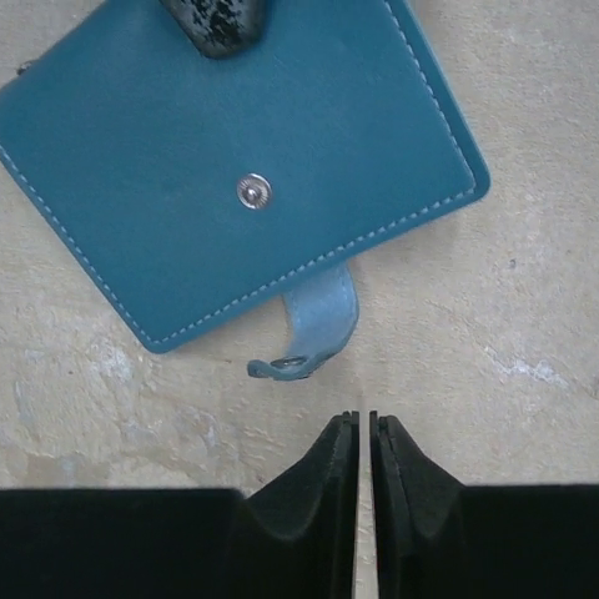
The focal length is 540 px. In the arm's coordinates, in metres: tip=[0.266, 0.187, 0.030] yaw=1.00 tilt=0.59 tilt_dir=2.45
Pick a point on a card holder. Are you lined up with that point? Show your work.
Card holder: at (214, 174)
Spot straight below the gripper: (357, 408)
Offset right in the picture ≈ -0.036 m
Offset up in the picture ≈ 0.069 m
Picture right, in the arm's axes = (cos(yaw), sin(yaw)) = (cos(1.00), sin(1.00)) = (0.540, 0.841)
Picture up, in the arm's axes = (-sin(yaw), cos(yaw)) = (-0.841, 0.540)
Move = offset right × picture right + offset up × picture up = -0.036 × (0.540, 0.841) + 0.069 × (-0.841, 0.540) = (-0.077, 0.007) m
Target = tip + move = (0.266, 0.187) + (-0.077, 0.007) = (0.189, 0.194) m
Distance to move = √((-0.077)² + 0.007²) = 0.077 m
Lined up (within 0.02 m)? 0.077 ≥ 0.02, so no
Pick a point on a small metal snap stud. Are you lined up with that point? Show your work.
Small metal snap stud: at (255, 187)
Spot straight below the gripper: (357, 408)
Offset right in the picture ≈ -0.027 m
Offset up in the picture ≈ 0.066 m
Picture right, in the arm's axes = (cos(yaw), sin(yaw)) = (cos(1.00), sin(1.00)) = (0.540, 0.841)
Picture up, in the arm's axes = (-sin(yaw), cos(yaw)) = (-0.841, 0.540)
Move = offset right × picture right + offset up × picture up = -0.027 × (0.540, 0.841) + 0.066 × (-0.841, 0.540) = (-0.070, 0.013) m
Target = tip + move = (0.266, 0.187) + (-0.070, 0.013) = (0.196, 0.200) m
Distance to move = √((-0.070)² + 0.013²) = 0.071 m
Lined up (within 0.02 m)? 0.071 ≥ 0.02, so no
